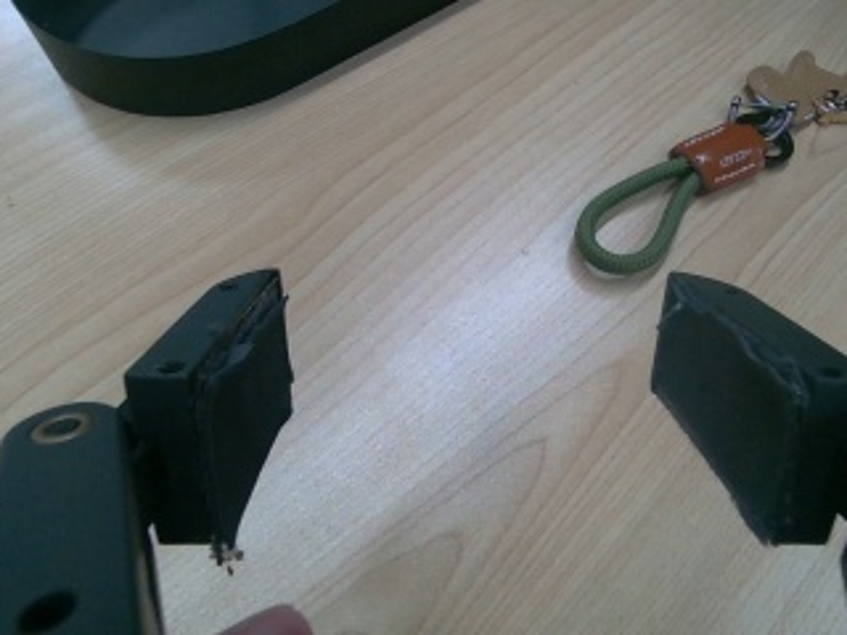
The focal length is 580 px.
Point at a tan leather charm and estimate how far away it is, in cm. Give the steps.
Location: (723, 152)
Endpoints: (711, 131), (732, 183)
Apparent size = sqrt((732 - 711)**2 + (183 - 131)**2) = 56 px
True size ~ 2.4 cm
Distance from the camera = focal length * true size / apparent size = 580 * 2.4 / 56 = 24.9 cm
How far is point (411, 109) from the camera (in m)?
0.252
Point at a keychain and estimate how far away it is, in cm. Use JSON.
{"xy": [805, 96], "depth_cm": 26.3}
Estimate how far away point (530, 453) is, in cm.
17.9
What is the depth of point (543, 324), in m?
0.202
